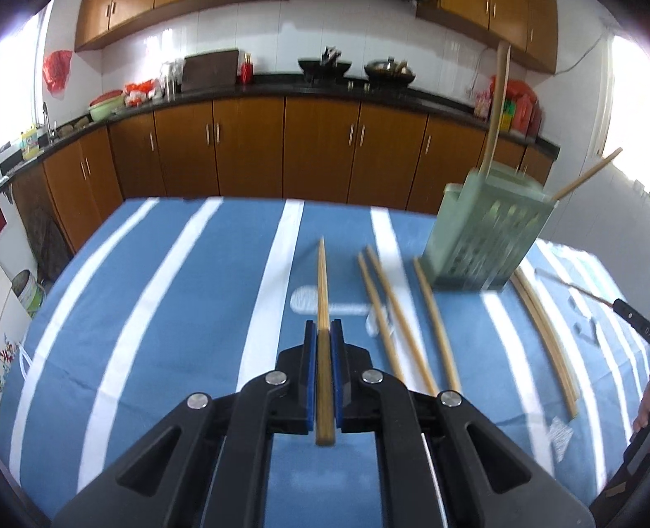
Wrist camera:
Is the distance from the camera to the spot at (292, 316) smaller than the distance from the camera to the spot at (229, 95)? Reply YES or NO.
YES
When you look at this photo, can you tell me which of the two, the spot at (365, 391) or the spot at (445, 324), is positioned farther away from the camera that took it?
The spot at (445, 324)
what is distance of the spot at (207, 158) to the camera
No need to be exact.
123 cm
